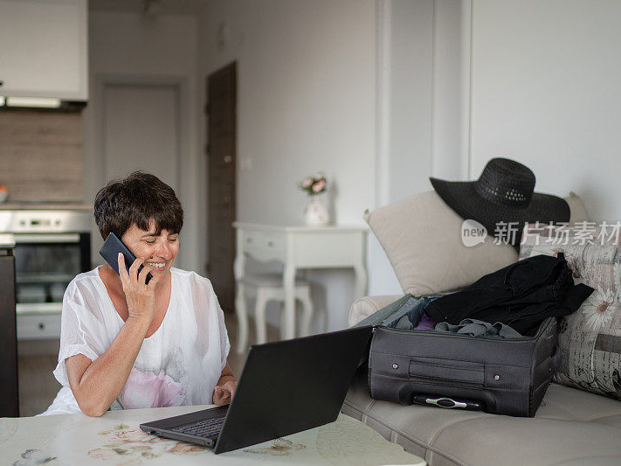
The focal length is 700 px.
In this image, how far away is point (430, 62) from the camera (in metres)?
3.80

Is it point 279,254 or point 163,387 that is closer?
point 163,387

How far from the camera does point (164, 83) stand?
756cm

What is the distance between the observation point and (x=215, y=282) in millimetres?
7115

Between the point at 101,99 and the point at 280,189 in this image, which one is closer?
the point at 280,189

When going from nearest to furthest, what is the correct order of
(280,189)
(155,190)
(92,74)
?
(155,190) → (280,189) → (92,74)

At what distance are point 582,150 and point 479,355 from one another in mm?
1367

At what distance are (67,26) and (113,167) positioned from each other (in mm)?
2870

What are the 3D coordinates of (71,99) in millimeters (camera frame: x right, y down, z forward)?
(-1650, -921, 4840)

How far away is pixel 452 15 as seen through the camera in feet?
12.4

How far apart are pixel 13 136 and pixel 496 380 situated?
4555mm

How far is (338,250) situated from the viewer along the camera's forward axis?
3948 millimetres

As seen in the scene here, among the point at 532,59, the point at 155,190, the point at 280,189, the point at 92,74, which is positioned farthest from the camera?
the point at 92,74

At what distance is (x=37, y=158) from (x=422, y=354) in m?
4.28

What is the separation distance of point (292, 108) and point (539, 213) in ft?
9.77

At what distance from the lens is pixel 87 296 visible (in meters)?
1.39

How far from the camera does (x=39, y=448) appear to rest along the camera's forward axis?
39.8 inches

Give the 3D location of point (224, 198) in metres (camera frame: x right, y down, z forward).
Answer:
(-0.83, -0.33, 6.76)

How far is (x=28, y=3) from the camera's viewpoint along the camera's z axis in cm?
471

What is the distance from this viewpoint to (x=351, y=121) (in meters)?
4.21

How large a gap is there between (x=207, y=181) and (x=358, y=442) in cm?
644

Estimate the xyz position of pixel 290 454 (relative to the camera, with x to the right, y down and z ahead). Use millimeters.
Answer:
(-29, 319, 1014)
